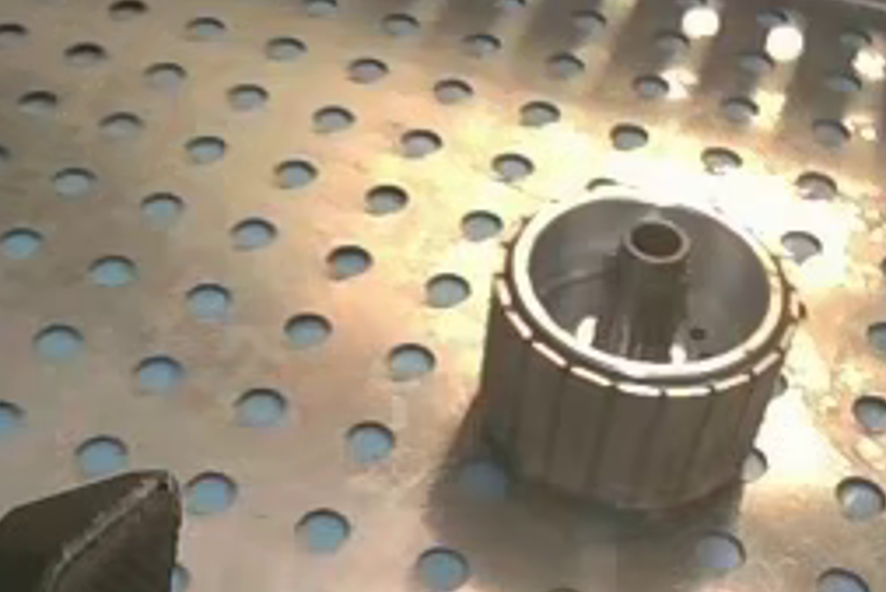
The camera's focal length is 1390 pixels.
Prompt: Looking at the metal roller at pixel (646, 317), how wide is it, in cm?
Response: Looks like 3.4 cm.

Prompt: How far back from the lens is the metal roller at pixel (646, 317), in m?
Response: Around 0.169 m.

